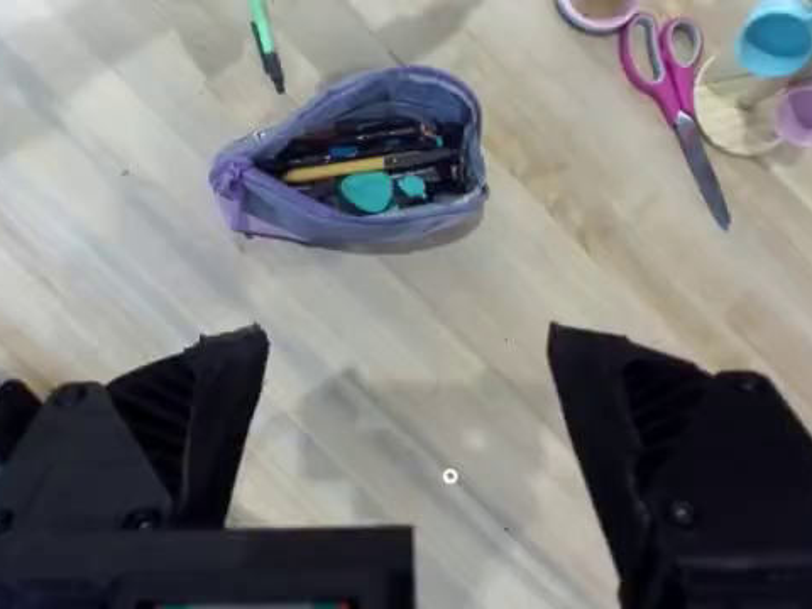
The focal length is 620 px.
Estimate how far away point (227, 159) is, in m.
0.448
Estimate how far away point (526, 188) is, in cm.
54.8
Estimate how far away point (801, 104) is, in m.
0.519
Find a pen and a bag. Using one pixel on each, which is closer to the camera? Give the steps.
Pen: pixel (263, 27), depth ~ 52.3 cm
Bag: pixel (413, 92), depth ~ 47.3 cm
Comparison: 47.3 < 52.3
Closer to the camera: bag
